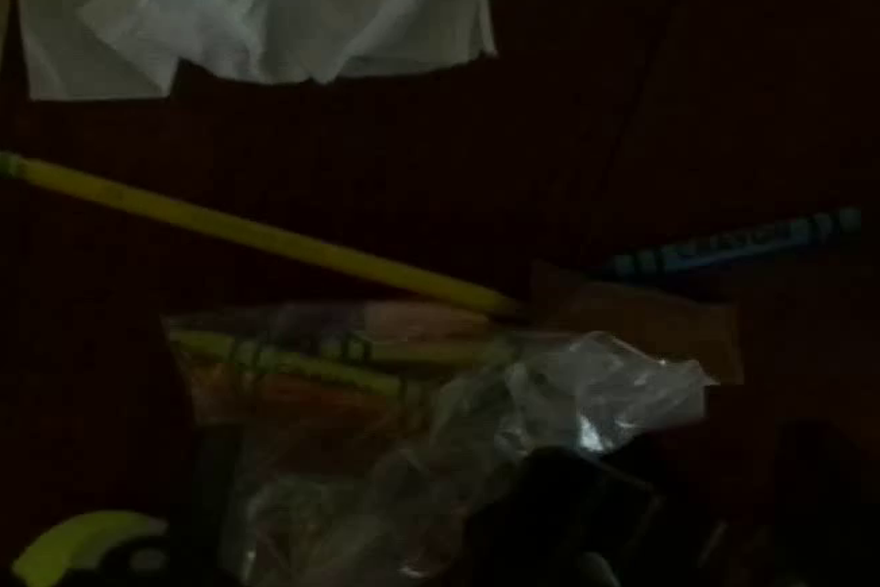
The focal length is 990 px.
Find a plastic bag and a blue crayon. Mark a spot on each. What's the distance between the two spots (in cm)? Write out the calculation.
Plastic bag: pixel (396, 398), depth: about 28.8 cm
Blue crayon: pixel (815, 230), depth: about 29.0 cm
Gap across the image: about 13.2 cm
Depth gap = 29.0 - 28.8 = 0.2 cm
Total distance = sqrt(gap across the image^2 + depth gap^2) = sqrt(13.2^2 + 0.2^2) = 13.2 cm
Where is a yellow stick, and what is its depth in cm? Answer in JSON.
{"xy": [60, 180], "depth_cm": 29.2}
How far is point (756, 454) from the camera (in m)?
0.313
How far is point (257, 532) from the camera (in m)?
0.272
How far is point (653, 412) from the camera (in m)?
0.264
